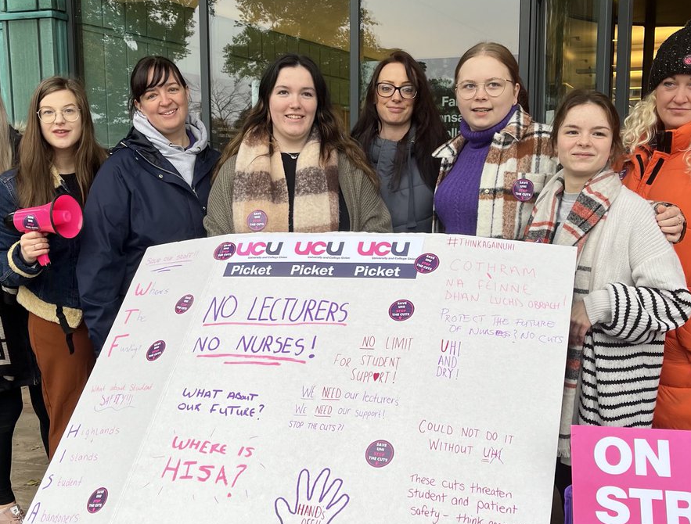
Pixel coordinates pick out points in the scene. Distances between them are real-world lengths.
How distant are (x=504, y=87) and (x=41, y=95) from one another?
170cm

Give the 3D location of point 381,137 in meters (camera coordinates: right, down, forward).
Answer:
(0.15, -0.52, 3.00)

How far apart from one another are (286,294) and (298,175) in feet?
2.24

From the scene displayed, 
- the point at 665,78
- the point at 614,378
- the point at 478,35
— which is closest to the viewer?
the point at 614,378

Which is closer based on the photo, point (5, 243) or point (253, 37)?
point (5, 243)

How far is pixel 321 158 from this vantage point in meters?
2.63

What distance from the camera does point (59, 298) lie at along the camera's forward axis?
2682mm

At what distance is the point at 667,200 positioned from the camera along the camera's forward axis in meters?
2.34

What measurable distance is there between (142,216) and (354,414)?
1.21m

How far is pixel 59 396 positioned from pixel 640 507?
84.2 inches

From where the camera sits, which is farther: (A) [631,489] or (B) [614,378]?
(B) [614,378]

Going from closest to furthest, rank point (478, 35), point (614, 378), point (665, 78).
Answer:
point (614, 378), point (665, 78), point (478, 35)

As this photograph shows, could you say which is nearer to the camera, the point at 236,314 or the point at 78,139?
the point at 236,314

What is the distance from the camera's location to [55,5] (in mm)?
6661

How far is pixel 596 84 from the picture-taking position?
522 centimetres

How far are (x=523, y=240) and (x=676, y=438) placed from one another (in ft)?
2.72

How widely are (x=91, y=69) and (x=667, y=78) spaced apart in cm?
574

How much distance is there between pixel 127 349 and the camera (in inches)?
85.5

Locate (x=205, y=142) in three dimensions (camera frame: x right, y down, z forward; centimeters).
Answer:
(-57, -48, 291)

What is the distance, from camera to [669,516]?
1573 millimetres

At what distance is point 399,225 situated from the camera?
2.85m

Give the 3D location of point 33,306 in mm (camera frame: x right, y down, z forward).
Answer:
(-1182, 167, 2675)

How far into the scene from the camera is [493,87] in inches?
97.9
